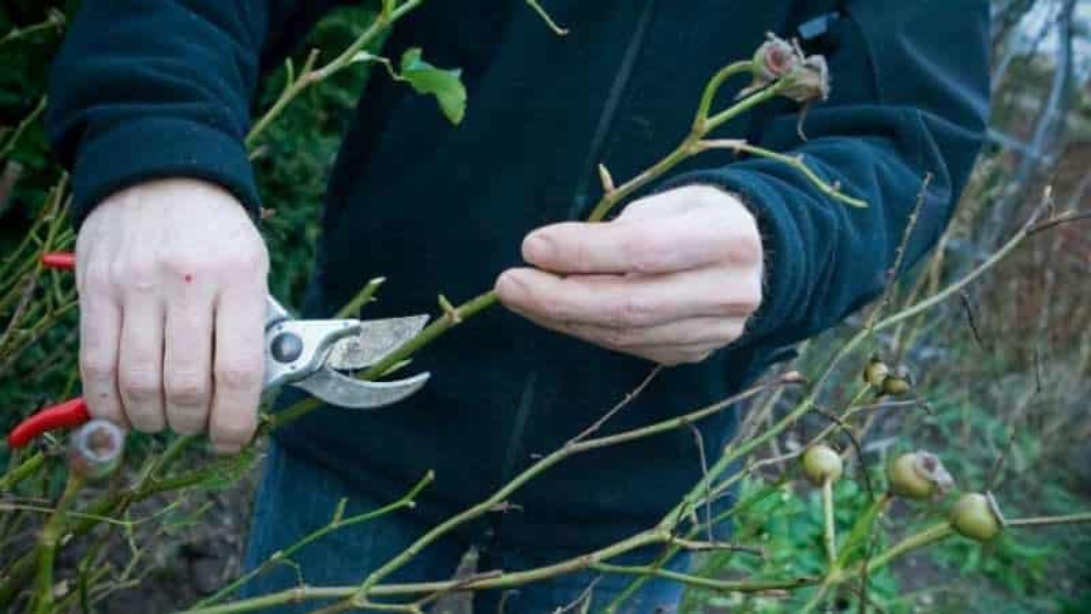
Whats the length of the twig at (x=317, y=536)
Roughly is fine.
It's 131 millimetres long.

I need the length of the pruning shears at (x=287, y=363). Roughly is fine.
Probably 193 millimetres.

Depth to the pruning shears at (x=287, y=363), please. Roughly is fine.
About 801 millimetres.

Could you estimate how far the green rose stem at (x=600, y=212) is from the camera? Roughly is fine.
Looks like 794 millimetres.

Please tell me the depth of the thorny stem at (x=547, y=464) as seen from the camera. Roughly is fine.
The thorny stem at (x=547, y=464) sits about 839 millimetres away.

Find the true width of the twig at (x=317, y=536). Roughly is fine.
It's about 4 millimetres across.

